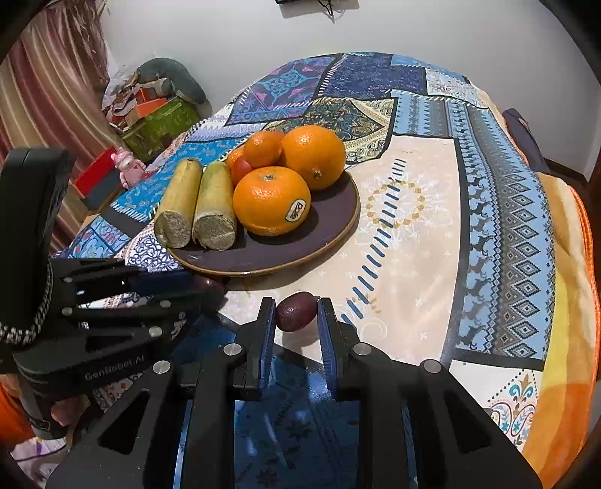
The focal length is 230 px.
3D dist point (x=406, y=322) to the dark passion fruit near (x=296, y=312):
70 millimeters
3D dist point (x=201, y=285) to point (x=297, y=158):
132 millimeters
3D dist point (x=464, y=193) to point (x=367, y=295):
119 millimeters
